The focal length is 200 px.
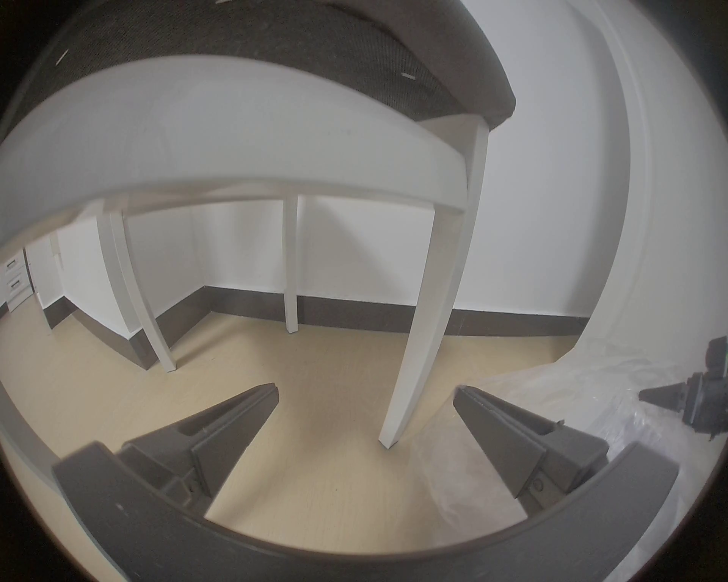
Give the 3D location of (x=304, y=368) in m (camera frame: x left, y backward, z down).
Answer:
(0.133, -0.411, 0.171)

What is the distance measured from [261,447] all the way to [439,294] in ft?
1.139

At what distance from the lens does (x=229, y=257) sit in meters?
0.482

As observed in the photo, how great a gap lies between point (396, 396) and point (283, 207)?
1.324 ft

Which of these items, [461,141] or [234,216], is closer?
[461,141]

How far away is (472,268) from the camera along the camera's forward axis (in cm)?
48.4

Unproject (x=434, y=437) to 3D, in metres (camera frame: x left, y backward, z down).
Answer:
(-0.121, -0.279, 0.253)

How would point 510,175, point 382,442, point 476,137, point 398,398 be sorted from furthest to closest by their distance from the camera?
point 510,175
point 382,442
point 398,398
point 476,137

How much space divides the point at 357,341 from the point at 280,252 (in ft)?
1.005

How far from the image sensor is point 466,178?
0.110 meters

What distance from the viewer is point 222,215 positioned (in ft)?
1.416

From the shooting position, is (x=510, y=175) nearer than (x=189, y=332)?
Yes

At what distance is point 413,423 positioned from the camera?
30.4cm

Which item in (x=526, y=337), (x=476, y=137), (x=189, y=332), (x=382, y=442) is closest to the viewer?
(x=476, y=137)

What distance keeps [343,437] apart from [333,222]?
0.440 m

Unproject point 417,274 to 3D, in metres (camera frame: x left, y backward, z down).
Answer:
(-0.138, -0.496, -0.046)

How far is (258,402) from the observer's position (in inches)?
2.94

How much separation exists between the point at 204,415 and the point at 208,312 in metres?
0.659

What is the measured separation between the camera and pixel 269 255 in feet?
1.574

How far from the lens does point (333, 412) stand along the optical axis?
0.322m

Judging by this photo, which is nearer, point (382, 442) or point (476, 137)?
point (476, 137)

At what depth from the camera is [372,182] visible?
0.070 m

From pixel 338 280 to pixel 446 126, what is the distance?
43.0cm
